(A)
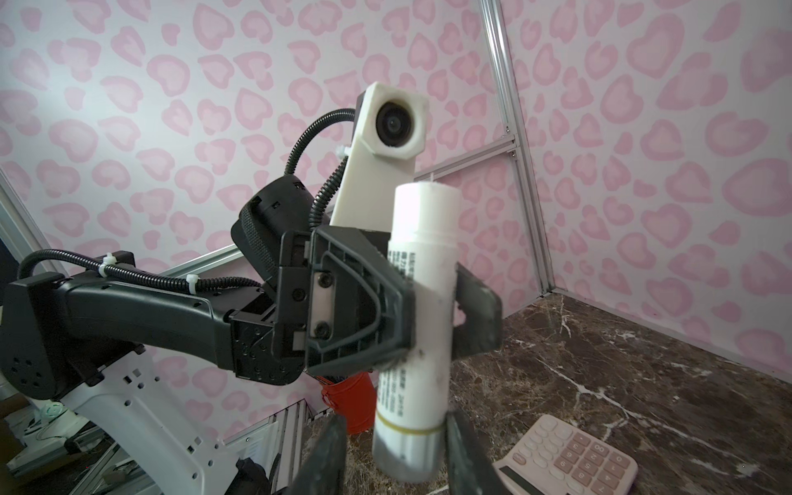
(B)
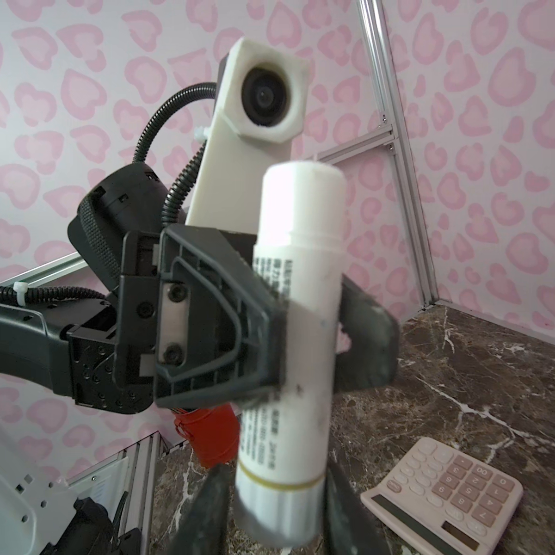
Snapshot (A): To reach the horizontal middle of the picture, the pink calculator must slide left.
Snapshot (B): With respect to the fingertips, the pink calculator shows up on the right side of the frame.
